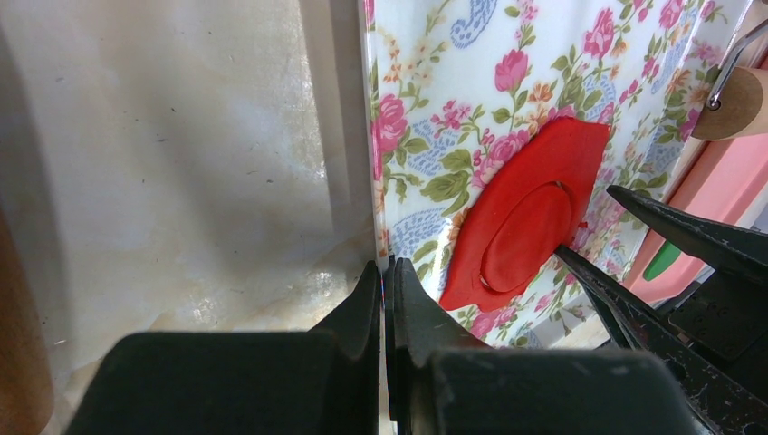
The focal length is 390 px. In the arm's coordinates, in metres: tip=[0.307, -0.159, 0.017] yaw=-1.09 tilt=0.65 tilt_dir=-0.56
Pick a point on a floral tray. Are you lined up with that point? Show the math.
Floral tray: at (486, 67)
Spot straight below the gripper: (382, 260)
Offset right in the image ≈ 0.037 m
Offset up in the image ≈ 0.069 m
Image right, in the arm's axes = (cos(yaw), sin(yaw)) = (cos(-1.09), sin(-1.09)) = (0.462, -0.887)
Image up, in the arm's axes = (-sin(yaw), cos(yaw)) = (0.887, 0.462)
Move = offset right × image right + offset up × image up = 0.037 × (0.462, -0.887) + 0.069 × (0.887, 0.462) = (0.078, -0.001) m
Goal = tip + move = (0.307, -0.159) + (0.078, -0.001) = (0.385, -0.160) m
Length of the move = √(0.078² + (-0.001)²) = 0.078 m
Lined up (within 0.02 m)? 0.078 ≥ 0.02, so no
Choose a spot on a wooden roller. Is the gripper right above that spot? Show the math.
Wooden roller: at (24, 373)
Spot straight below the gripper: (382, 260)
Offset right in the image ≈ -0.099 m
Offset up in the image ≈ 0.025 m (measured parallel to the ground, though from here the point appears below the landing spot)
Image right, in the arm's axes = (cos(yaw), sin(yaw)) = (cos(-1.09), sin(-1.09)) = (0.462, -0.887)
Image up, in the arm's axes = (-sin(yaw), cos(yaw)) = (0.887, 0.462)
Move = offset right × image right + offset up × image up = -0.099 × (0.462, -0.887) + 0.025 × (0.887, 0.462) = (-0.024, 0.099) m
Goal = tip + move = (0.307, -0.159) + (-0.024, 0.099) = (0.283, -0.060) m
Length of the move = √((-0.024)² + 0.099²) = 0.102 m
Lined up (within 0.02 m)? 0.102 ≥ 0.02, so no
